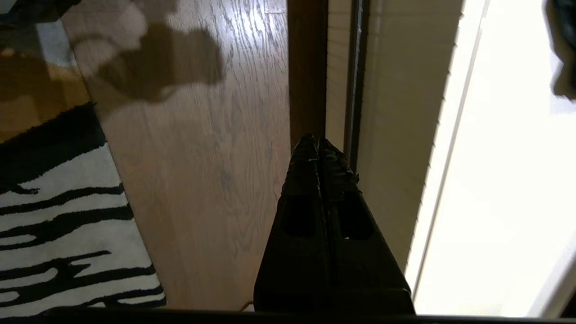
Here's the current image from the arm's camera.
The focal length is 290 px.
Question: Can you estimate how far the striped rug at [54, 225] is from the surface at [53, 157]?
[1] 11.0 inches [2] 6.7 inches
Answer: [2] 6.7 inches

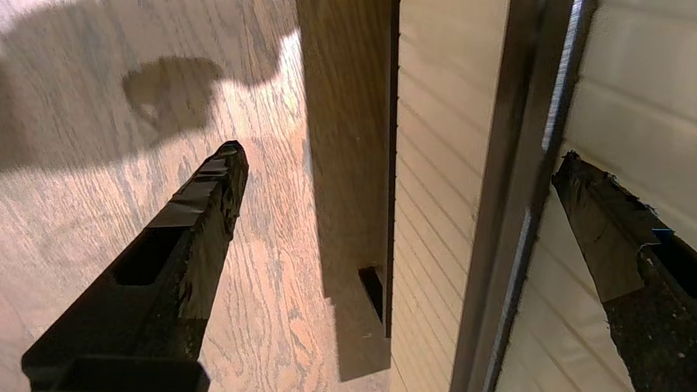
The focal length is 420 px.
Question: Can you estimate how far the dark strip at [519, 179] is from the surface at [579, 364]?
[1] 2.8 inches [2] 4.1 inches [3] 6.2 inches [4] 9.2 inches
Answer: [1] 2.8 inches

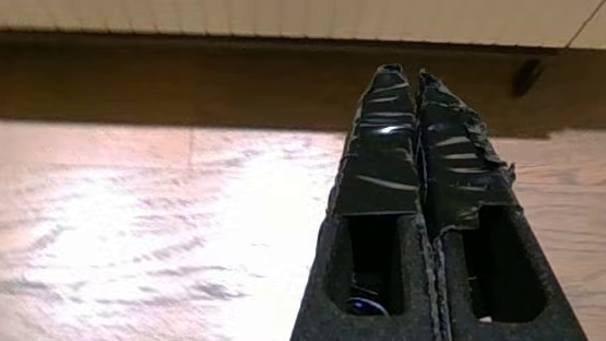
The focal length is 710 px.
Question: Can you estimate how far the surface at [83, 8] is from the surface at [484, 71]?
[1] 7.7 inches [2] 34.1 inches [3] 16.3 inches
Answer: [3] 16.3 inches

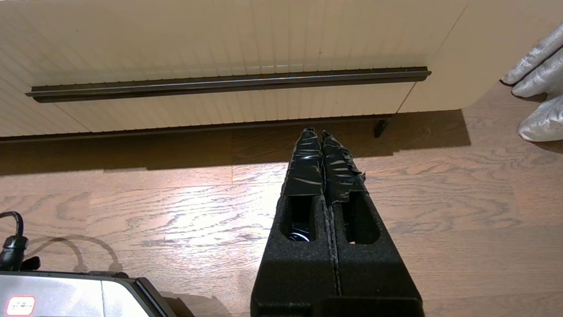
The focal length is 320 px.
Question: Can you estimate how far the surface at [298, 78] is from the drawer at [229, 56]?
[1] 8.5 inches [2] 17.4 inches [3] 4.2 inches
Answer: [3] 4.2 inches

